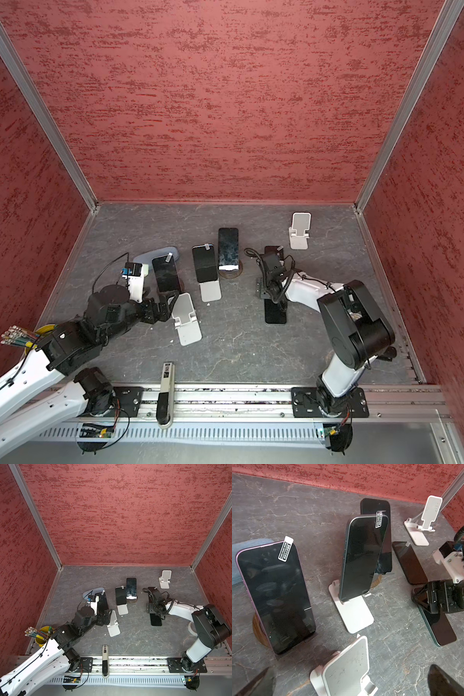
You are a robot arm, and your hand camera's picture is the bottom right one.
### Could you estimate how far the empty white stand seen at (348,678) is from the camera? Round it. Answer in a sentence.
The camera is 19 centimetres from the empty white stand seen at (348,678).

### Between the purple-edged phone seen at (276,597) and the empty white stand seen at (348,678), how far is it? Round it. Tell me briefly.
Roughly 13 centimetres.

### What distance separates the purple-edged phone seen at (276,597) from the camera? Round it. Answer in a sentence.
It's 21 centimetres away.

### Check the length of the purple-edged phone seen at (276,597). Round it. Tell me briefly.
15 centimetres end to end.

